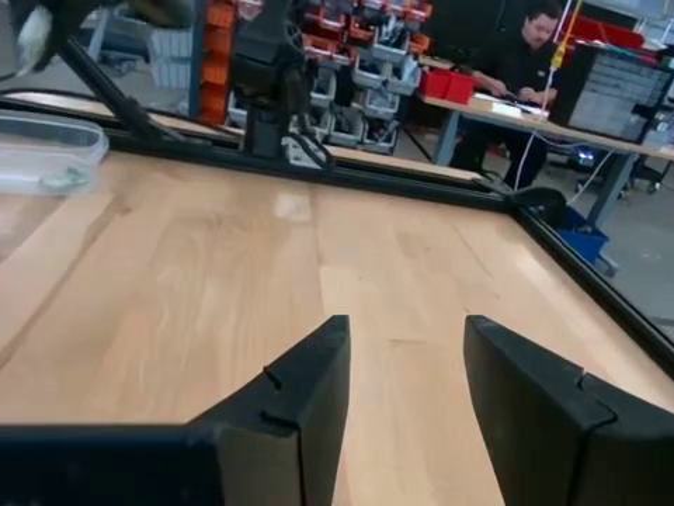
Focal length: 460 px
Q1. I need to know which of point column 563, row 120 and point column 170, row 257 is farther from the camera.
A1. point column 563, row 120

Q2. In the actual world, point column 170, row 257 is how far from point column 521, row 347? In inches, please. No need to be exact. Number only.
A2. 14

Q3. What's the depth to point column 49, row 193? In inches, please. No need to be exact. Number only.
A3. 17

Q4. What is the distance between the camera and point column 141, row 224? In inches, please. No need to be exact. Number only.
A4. 17

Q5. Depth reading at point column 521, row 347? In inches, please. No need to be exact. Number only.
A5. 3

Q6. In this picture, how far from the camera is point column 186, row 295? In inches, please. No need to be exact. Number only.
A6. 13

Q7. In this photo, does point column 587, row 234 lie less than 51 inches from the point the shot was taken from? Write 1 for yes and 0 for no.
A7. 0

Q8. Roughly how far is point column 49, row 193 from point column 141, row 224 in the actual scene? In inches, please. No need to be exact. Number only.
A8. 4

